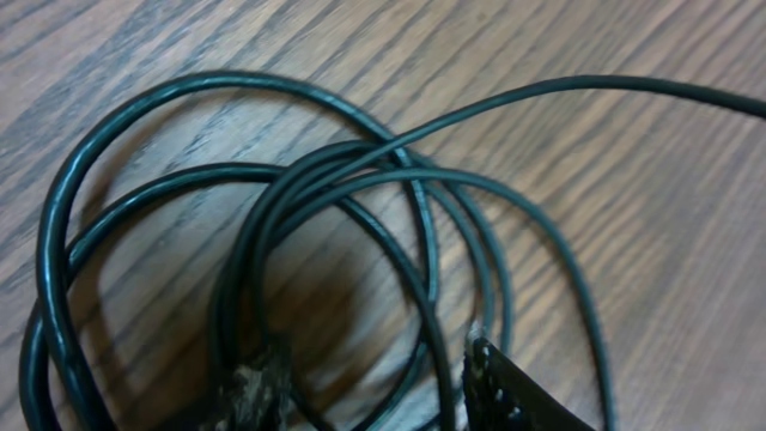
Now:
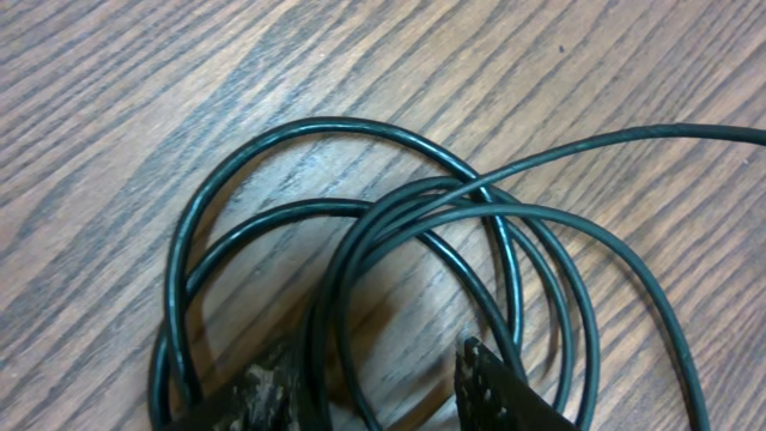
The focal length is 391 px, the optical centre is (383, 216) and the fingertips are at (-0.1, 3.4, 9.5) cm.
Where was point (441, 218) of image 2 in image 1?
[359, 183]
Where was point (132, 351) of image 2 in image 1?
[10, 334]
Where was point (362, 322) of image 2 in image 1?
[278, 293]
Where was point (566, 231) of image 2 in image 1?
[486, 197]
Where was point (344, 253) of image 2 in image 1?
[256, 219]
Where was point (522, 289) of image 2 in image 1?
[440, 257]
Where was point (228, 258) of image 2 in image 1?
[125, 226]
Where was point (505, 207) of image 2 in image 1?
[426, 171]
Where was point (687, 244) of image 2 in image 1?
[595, 209]
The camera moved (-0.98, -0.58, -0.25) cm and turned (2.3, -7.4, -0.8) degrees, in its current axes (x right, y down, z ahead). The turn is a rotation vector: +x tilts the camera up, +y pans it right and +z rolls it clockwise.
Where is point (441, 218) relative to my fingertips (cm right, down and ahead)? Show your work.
Match in image 1: (359, 183)
Lens distortion: small
Without the rotation = (359, 183) rotated by (-2.3, 7.4, 0.8) degrees = (410, 199)
Shift in x = 410 - 441 = -31 px
Pixels from centre = 410 - 383 = 27 px
Depth = (focal length * move right - pixels from centre * move ahead) / shift = (391 * (-0.98) - 27 * (-0.25)) / (-31) = (-383.18 - (-6.75)) / (-31) = -376.43 / (-31) = 12.1 cm
Right of the camera = (x - centre x) * depth / focal length = (441 - 383) * 12.1 / 391 = 1.8 cm
Down from the camera = (y - centre y) * depth / focal length = (218 - 216) * 12.1 / 391 = 0.1 cm
From the fingertips = (right, down, depth) - fingertips = (1.8, 0.1, 12.1) - (-0.1, 3.4, 9.5) = (1.9, -3.3, 2.6) cm
Between the fingers? no
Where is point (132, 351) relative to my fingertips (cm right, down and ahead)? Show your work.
Match in image 1: (10, 334)
Lens distortion: small
Without the rotation = (10, 334) rotated by (-2.3, 7.4, 0.8) degrees = (91, 334)
Shift in x = 91 - 132 = -41 px
Pixels from centre = 91 - 383 = -292 px
Depth = (focal length * move right - pixels from centre * move ahead) / shift = (391 * (-0.98) - (-292) * (-0.25)) / (-41) = (-383.18 - 73) / (-41) = -456.18 / (-41) = 11.1 cm
Right of the camera: about -7.3 cm
Down from the camera: about 3.9 cm
From the fingertips = (right, down, depth) - fingertips = (-7.3, 3.9, 11.1) - (-0.1, 3.4, 9.5) = (-7.2, 0.5, 1.6) cm
Between the fingers? no
